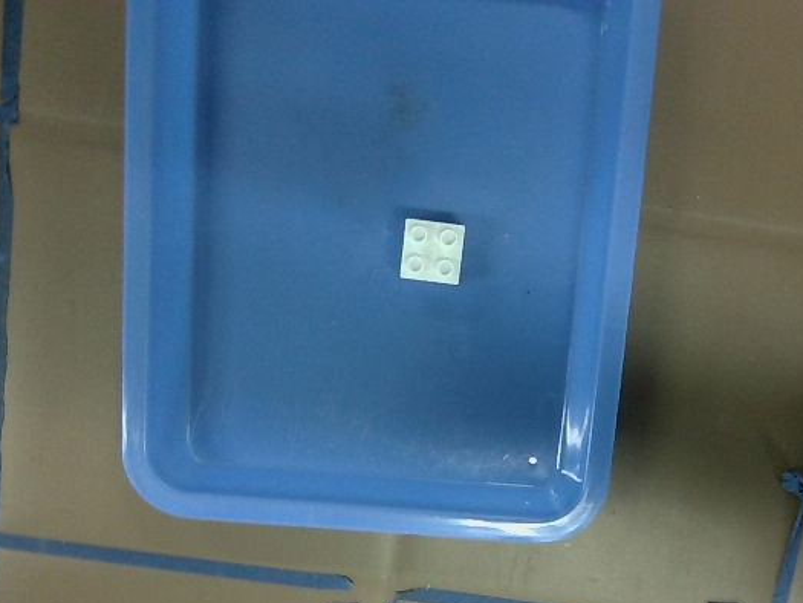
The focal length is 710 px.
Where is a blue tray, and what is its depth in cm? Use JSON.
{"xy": [317, 389], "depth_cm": 43.0}
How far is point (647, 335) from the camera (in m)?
0.429
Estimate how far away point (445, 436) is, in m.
0.435
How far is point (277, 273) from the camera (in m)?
0.419
